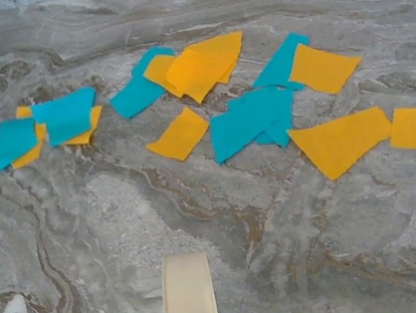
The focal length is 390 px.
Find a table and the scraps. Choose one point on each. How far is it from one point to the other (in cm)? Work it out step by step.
Table: at (133, 227), depth ~ 32.0 cm
Scraps: at (252, 117), depth ~ 34.3 cm
Offset in the image plane ~ 13.8 cm
Depth offset = 34.3 - 32.0 = 2.3 cm
Distance = sqrt(offset in the image plane**2 + depth offset**2) = sqrt(13.8**2 + 2.3**2) = 14.0 cm
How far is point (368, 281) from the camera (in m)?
0.256
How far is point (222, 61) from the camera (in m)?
0.385
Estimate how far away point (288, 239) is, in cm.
28.3
